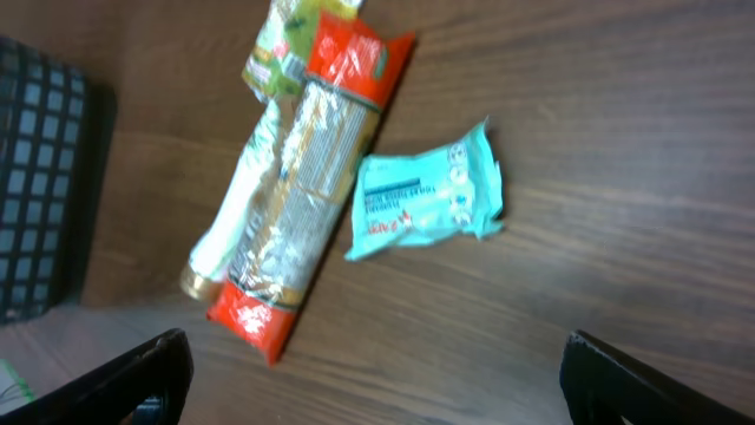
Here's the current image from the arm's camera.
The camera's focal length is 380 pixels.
Which gripper side, left or right, should face the barcode near (x=295, y=66) for a sideways push, as the camera sees it?
Answer: left
Turn this photo upside down. Is the gripper then to the left or right of the barcode near (x=295, y=66)?
Answer: left
